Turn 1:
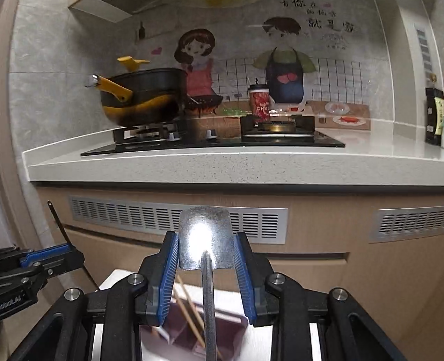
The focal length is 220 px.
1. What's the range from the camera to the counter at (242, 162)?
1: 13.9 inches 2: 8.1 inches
1: 13.9 inches
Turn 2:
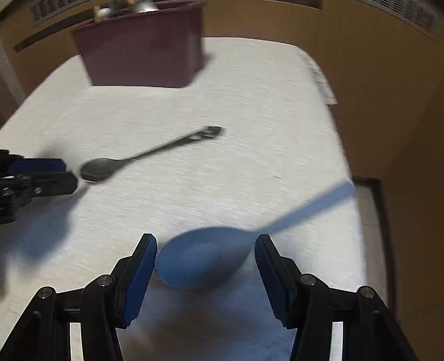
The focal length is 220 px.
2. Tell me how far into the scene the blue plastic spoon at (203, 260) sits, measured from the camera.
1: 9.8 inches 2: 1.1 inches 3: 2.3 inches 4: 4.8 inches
4: 4.8 inches
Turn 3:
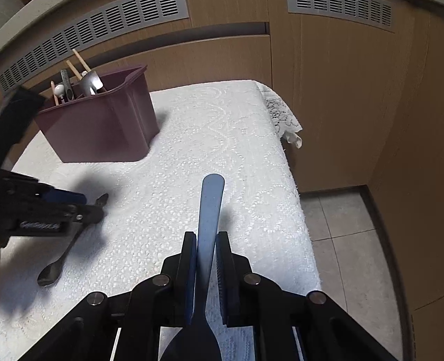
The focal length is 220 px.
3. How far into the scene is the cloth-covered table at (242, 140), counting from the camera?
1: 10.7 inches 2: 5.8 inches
1: 10.7 inches
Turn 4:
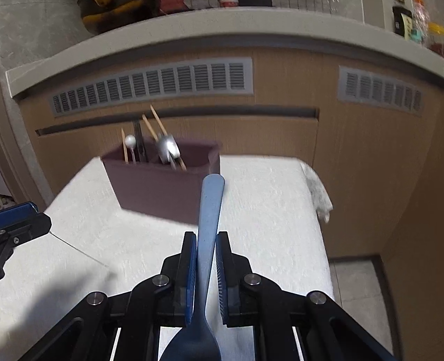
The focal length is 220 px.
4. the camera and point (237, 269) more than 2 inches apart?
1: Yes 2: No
1: Yes
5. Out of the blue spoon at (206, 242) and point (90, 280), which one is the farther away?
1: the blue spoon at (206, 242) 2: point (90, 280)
2: point (90, 280)
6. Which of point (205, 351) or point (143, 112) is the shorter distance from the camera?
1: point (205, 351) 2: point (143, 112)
1: point (205, 351)
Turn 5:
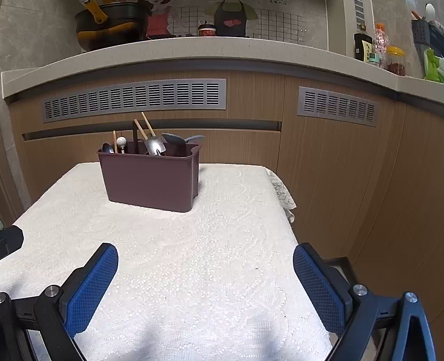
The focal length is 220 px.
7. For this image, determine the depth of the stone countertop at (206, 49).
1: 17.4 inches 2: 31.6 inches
1: 17.4 inches
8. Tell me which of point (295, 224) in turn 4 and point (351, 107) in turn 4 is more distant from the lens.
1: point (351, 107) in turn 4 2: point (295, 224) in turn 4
1: point (351, 107) in turn 4
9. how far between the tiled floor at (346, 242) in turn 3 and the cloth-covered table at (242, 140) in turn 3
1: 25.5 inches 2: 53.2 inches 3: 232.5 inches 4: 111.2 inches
1: 25.5 inches
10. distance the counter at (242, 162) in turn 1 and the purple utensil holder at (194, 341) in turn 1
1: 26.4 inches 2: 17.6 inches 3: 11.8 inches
3: 11.8 inches
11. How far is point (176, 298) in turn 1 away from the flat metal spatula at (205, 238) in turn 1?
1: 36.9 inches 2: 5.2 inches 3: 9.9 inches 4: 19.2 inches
3: 9.9 inches
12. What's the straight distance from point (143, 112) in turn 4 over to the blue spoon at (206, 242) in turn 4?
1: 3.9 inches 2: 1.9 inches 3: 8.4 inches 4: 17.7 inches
4: 17.7 inches
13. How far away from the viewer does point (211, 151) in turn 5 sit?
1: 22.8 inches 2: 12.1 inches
1: 22.8 inches
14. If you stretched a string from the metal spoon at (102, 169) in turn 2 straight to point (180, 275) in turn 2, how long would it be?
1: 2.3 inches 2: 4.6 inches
2: 4.6 inches
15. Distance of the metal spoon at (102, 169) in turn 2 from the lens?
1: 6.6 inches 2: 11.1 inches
1: 6.6 inches
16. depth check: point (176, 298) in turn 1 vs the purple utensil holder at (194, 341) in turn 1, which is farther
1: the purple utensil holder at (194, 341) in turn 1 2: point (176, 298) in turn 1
2: point (176, 298) in turn 1
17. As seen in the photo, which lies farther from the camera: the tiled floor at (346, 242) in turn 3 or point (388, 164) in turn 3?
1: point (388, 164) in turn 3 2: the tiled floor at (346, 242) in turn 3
2: the tiled floor at (346, 242) in turn 3
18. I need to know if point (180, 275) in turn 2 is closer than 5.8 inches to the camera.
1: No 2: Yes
2: Yes
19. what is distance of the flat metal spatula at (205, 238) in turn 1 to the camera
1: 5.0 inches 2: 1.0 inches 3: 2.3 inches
1: 5.0 inches
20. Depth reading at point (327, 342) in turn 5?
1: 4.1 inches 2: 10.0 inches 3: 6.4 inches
3: 6.4 inches
